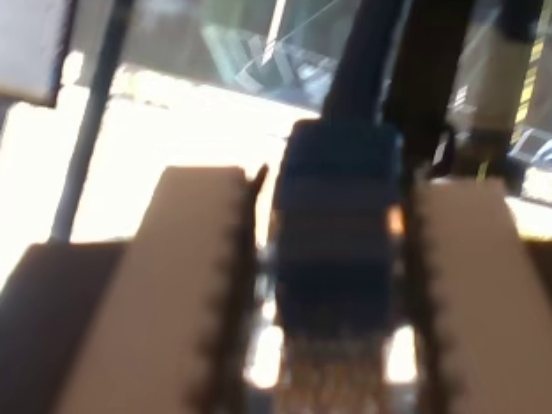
Give me the depth of the spot at (147,133). 309 cm
Depth to the spot at (305,280), please. 11 cm
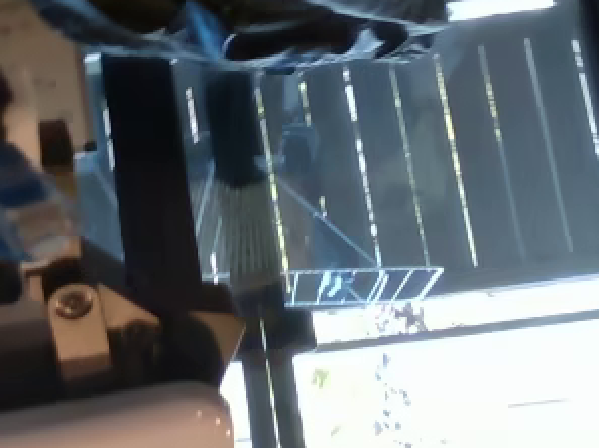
Give me the depth of the spot at (117,160). 273 cm
Depth to the spot at (196,55), please. 218 cm
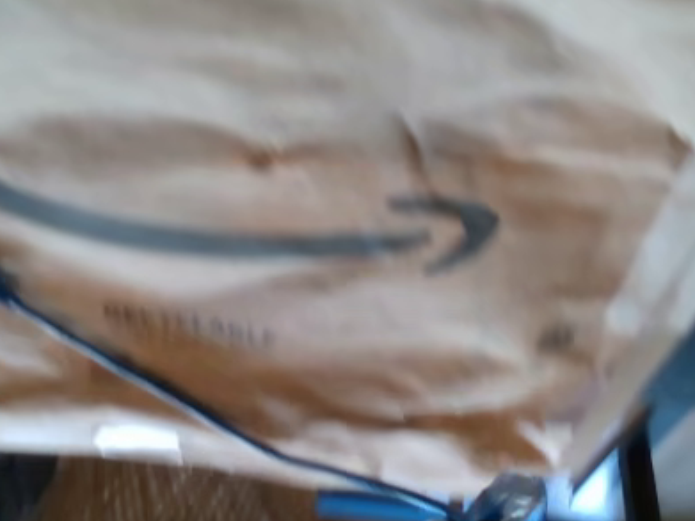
Give me the depth of the spot at (201,352). 59 cm
Depth to the spot at (66,310), please. 57 cm
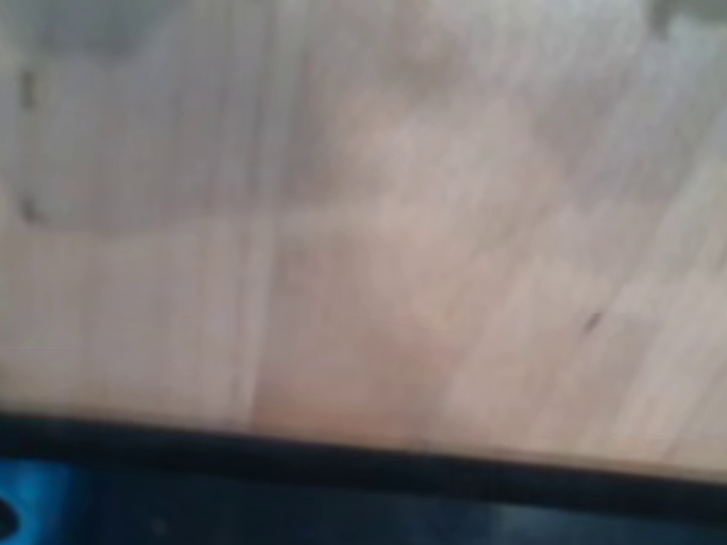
Give me the depth of the spot at (157,391). 13 cm
Depth to the spot at (106,342), please. 13 cm
